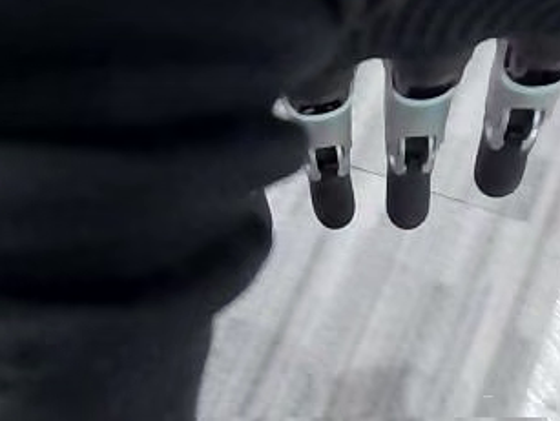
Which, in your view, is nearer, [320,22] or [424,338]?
[320,22]

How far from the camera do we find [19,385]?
67mm

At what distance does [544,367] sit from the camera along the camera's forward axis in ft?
2.03

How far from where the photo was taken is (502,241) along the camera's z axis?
2.277ft

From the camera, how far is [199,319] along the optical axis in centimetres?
6.9

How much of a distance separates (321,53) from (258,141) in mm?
11

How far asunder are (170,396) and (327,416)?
593mm

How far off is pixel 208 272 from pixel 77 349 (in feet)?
0.06

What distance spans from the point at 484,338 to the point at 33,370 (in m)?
0.65

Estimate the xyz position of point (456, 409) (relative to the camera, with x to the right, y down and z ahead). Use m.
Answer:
(0.197, 0.221, 0.611)

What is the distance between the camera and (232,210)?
0.217ft

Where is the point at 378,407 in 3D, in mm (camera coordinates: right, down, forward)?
(111, 222, 624)

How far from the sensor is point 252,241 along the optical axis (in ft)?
0.24

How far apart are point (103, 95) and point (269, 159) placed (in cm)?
1.8

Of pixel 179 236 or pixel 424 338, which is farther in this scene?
pixel 424 338

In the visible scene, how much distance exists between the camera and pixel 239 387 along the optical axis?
2.149ft

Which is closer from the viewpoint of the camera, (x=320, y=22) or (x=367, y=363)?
(x=320, y=22)

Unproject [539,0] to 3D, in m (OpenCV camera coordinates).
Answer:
(0.033, -0.027, 0.077)

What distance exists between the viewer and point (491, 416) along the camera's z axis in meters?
0.60

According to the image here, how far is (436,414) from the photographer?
613 millimetres

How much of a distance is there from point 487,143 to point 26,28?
0.454 feet
